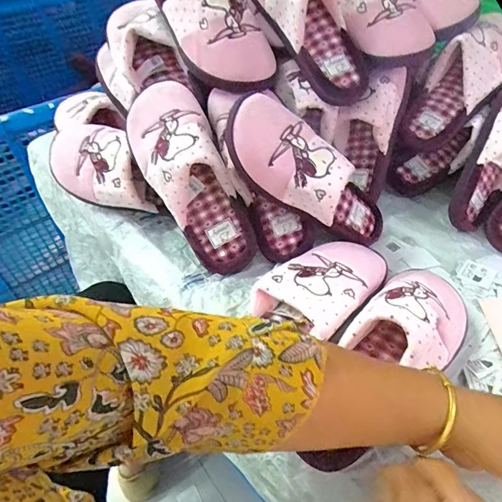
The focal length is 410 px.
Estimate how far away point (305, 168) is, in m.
0.446
